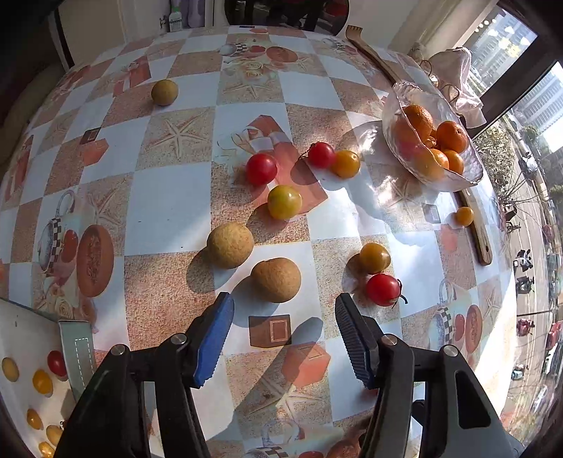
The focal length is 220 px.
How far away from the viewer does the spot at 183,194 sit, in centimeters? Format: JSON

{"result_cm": 13.9}

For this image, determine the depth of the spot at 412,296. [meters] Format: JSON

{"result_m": 0.142}

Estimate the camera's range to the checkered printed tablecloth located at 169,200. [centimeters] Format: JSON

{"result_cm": 13.5}

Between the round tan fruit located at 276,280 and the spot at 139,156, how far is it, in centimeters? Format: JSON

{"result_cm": 14.5}

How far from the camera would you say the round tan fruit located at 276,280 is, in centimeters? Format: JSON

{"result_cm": 10.9}

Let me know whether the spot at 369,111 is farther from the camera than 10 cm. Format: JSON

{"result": true}

